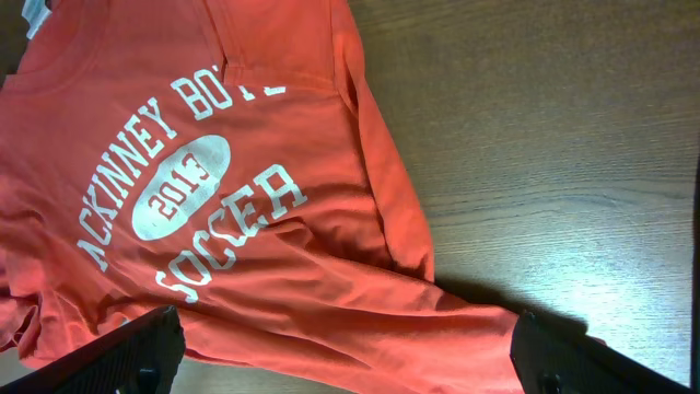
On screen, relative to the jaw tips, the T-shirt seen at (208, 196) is higher.
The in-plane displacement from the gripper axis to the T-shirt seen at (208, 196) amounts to 0.139 m left and 0.075 m down.
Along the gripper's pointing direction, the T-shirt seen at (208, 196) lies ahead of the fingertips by 0.245 m.
